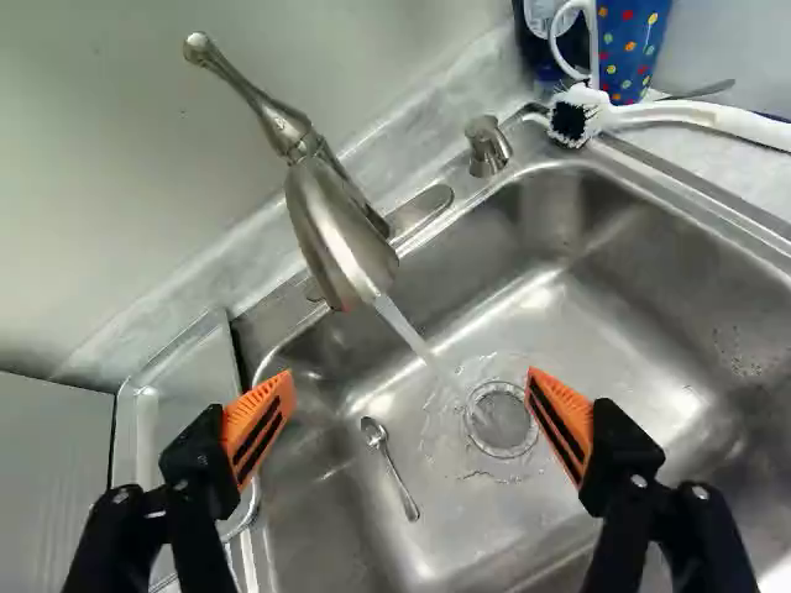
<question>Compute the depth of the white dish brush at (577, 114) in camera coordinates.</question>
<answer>0.332 m</answer>
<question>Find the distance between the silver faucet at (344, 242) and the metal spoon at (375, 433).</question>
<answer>0.422 m</answer>
